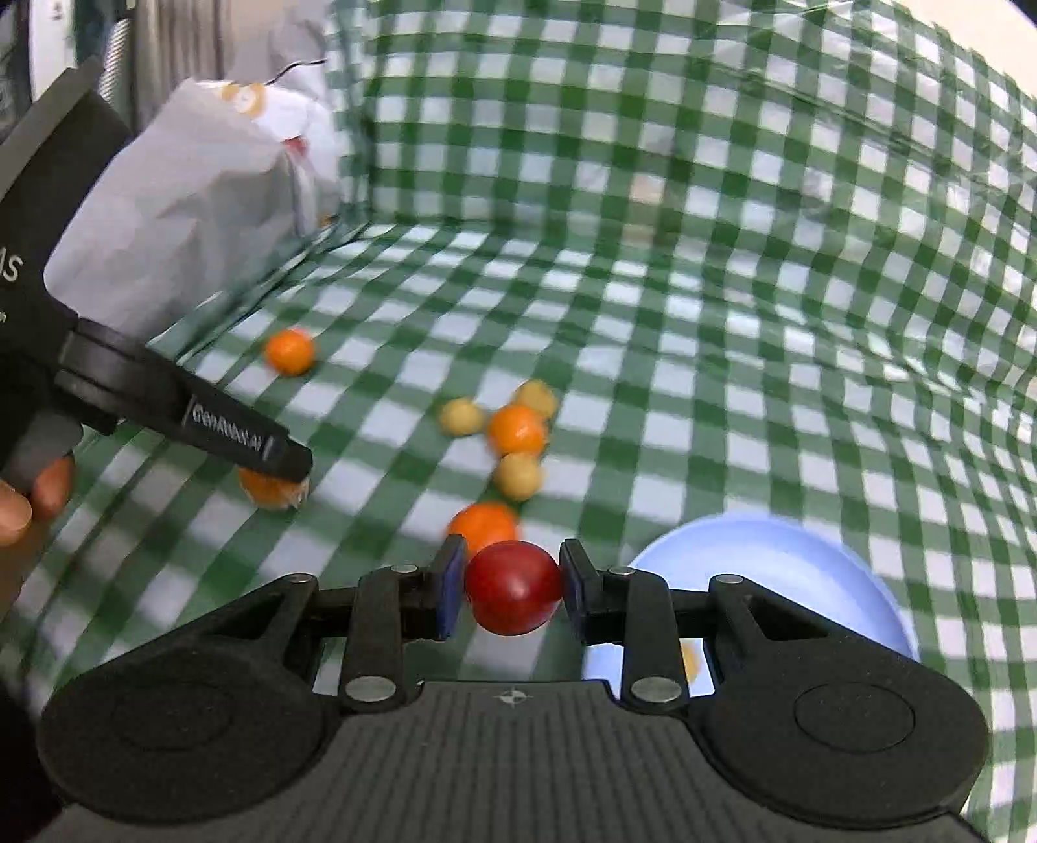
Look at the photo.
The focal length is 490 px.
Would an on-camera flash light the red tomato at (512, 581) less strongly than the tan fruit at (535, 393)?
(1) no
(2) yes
(1)
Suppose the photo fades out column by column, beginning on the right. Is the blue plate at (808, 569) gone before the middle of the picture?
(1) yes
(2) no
(1)
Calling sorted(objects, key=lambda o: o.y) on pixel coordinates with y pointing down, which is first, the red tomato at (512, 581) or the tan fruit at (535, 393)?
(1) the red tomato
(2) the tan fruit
(2)
